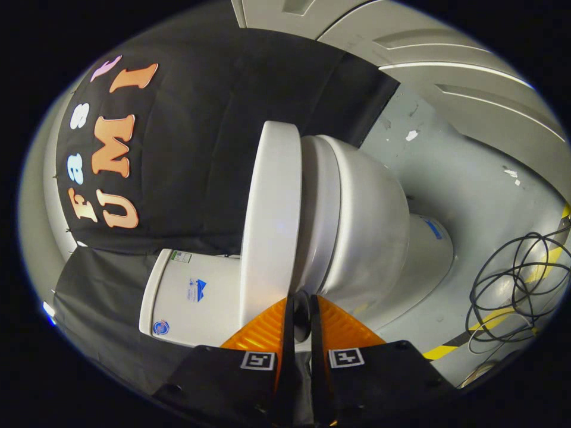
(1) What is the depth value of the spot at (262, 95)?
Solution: That's 29.3 inches.
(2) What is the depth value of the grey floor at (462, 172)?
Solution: That's 14.9 inches.
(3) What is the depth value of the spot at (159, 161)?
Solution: That's 35.0 inches.
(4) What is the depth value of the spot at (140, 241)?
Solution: That's 49.4 inches.
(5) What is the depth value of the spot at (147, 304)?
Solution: That's 15.3 inches.
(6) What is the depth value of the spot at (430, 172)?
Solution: That's 19.6 inches.
